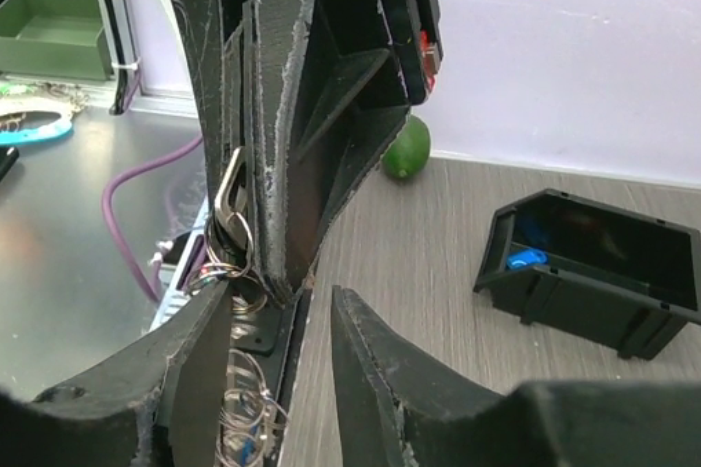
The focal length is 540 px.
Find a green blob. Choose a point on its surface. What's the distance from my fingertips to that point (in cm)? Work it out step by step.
Where the fingertips would meet: pixel (278, 297), depth ≈ 14.9 cm
Green blob: pixel (406, 150), depth ≈ 63.5 cm
Ahead = object depth - fingertip depth = 63.5 - 14.9 = 48.6 cm
Right of the fingertips ≈ 14.2 cm
Down from the fingertips ≈ -11.4 cm
Distance = sqrt(ahead^2 + right^2 + down^2) = sqrt(48.6^2 + 14.2^2 + (-11.4)^2) = 51.9 cm
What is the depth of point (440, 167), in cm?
68.5
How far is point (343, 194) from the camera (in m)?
0.159
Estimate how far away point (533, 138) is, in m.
0.735
